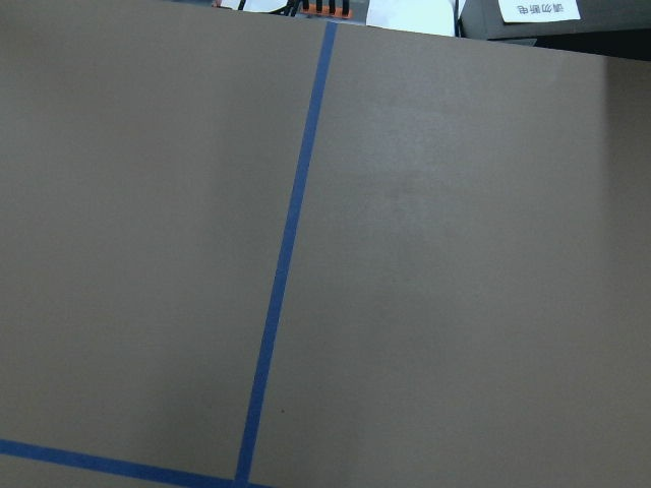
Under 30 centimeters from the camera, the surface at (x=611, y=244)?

No.

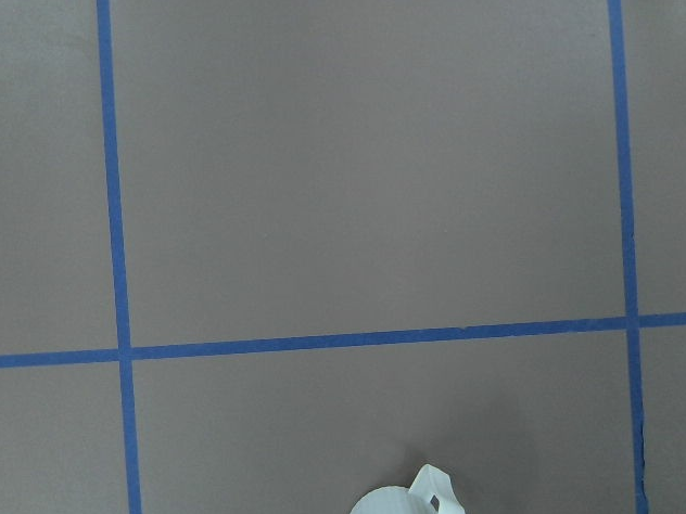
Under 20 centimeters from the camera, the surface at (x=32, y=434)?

No.

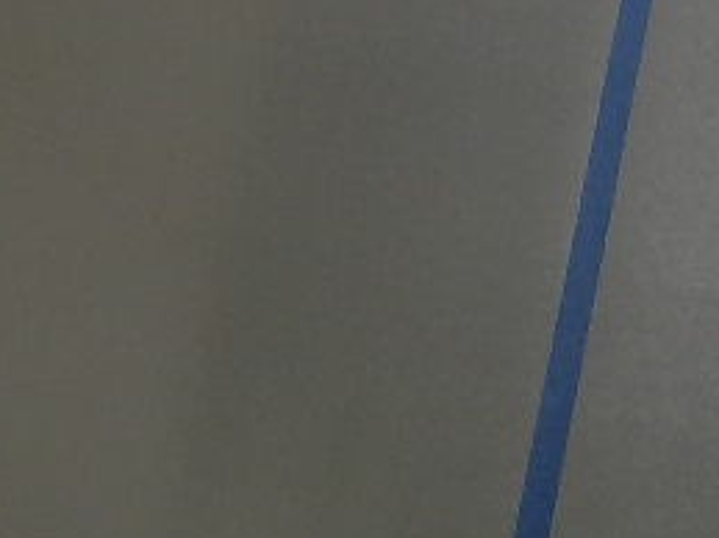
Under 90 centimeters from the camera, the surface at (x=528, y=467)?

Yes.

